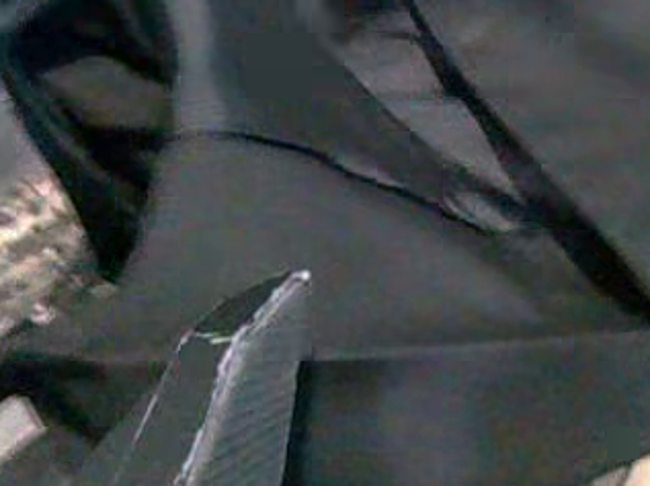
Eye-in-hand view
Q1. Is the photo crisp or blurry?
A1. The photo is rather blurry, with little fine detail.

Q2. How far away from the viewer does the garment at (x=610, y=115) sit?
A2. 0.198 metres

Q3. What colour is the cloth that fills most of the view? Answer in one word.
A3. Black

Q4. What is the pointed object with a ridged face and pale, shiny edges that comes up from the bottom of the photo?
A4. It looks like a finger of the gripper.

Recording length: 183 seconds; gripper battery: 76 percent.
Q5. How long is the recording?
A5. The recording is 183 seconds long.

